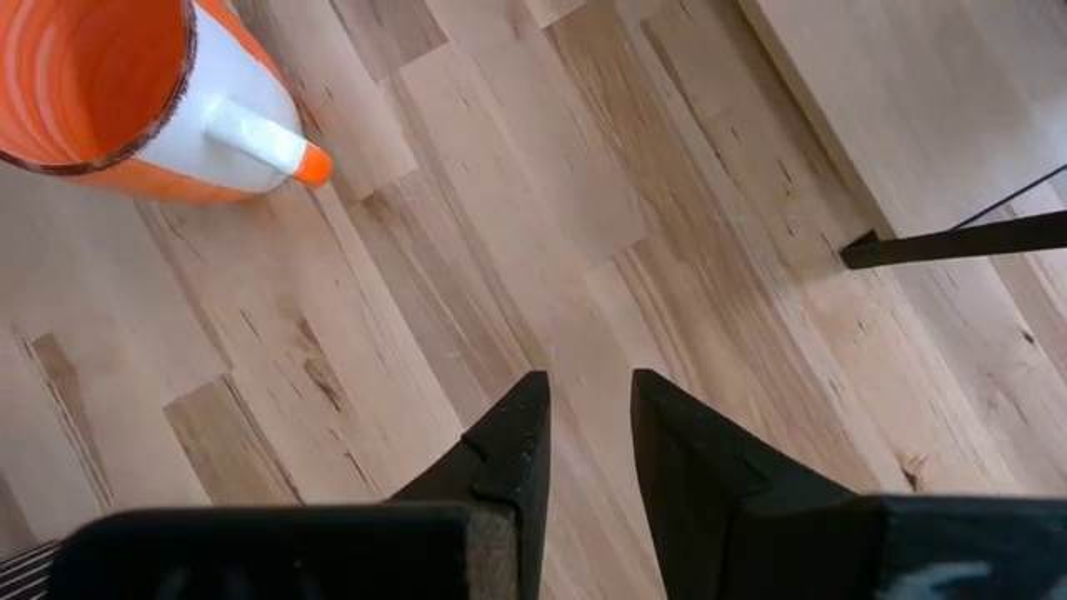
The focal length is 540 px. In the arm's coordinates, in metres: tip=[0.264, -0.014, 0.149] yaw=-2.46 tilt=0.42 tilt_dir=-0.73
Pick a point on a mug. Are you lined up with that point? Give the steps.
Mug: pixel (202, 142)
Where the gripper would land: (588, 358)
Error right in the picture ~ -0.135 m
Error up in the picture ~ 0.079 m
Picture right, in the arm's axes = (cos(yaw), sin(yaw)) = (cos(-2.46), sin(-2.46)) = (-0.777, -0.630)
Picture up, in the arm's axes = (-sin(yaw), cos(yaw)) = (0.630, -0.777)
Move = error right * picture right + error up * picture up = -0.135 * (-0.777, -0.630) + 0.079 * (0.630, -0.777) = (0.155, 0.024) m
Target = tip + move = (0.264, -0.014) + (0.155, 0.024) = (0.419, 0.010) m
Length of the move = sqrt(0.155**2 + 0.024**2) = 0.157 m
Lined up (within 0.02 m)? 0.157 >= 0.02, so no
